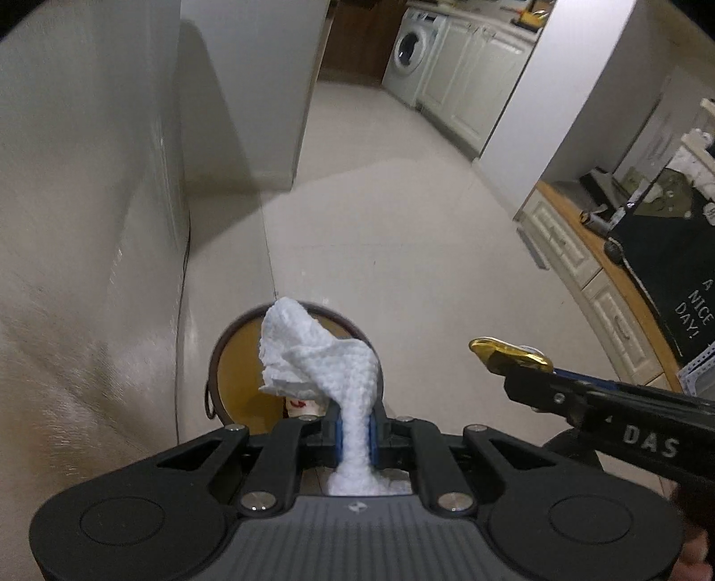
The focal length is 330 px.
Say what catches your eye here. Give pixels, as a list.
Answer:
- crumpled paper towel [313,353]

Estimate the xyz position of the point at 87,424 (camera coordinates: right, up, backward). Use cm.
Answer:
(-24.4, -8.9, -22.0)

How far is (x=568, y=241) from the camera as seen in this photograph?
47.17 inches

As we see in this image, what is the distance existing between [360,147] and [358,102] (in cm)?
84.4

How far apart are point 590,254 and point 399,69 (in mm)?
2106

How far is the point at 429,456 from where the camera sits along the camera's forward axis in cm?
7.8

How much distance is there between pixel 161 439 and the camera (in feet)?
1.495

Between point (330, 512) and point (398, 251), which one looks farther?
point (398, 251)

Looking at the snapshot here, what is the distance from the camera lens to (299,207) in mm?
1074

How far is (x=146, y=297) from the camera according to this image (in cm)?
45.9

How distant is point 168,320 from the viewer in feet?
1.959

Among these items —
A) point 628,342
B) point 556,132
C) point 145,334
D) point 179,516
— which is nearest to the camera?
point 179,516

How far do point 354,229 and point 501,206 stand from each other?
912 millimetres

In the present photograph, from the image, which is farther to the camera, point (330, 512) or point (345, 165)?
point (345, 165)

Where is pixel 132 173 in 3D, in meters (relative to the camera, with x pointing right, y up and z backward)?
(-0.318, 0.218, -0.358)

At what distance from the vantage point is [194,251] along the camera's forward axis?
2.797 feet

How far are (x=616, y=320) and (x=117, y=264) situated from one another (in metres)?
1.500

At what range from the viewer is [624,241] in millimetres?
989
